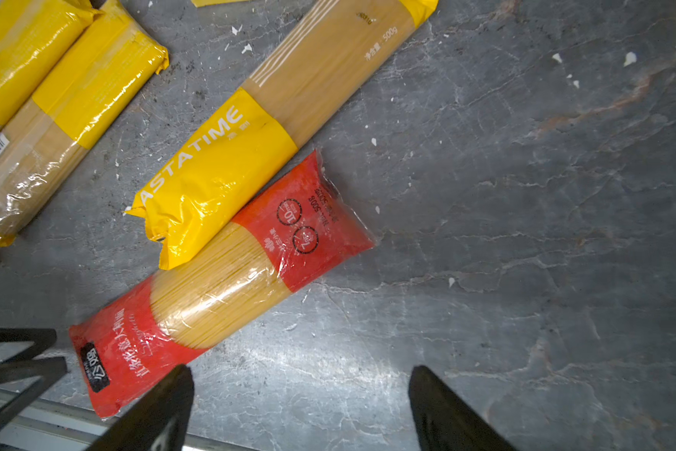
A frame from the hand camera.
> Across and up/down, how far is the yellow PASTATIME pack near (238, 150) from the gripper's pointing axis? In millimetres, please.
left: 54mm / up: 45mm
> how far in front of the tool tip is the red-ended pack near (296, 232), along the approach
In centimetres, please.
12.1cm
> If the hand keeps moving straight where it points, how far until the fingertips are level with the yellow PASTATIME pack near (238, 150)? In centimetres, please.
16.6cm
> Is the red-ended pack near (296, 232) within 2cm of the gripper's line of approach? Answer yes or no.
yes
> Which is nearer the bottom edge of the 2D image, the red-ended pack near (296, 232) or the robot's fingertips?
the robot's fingertips
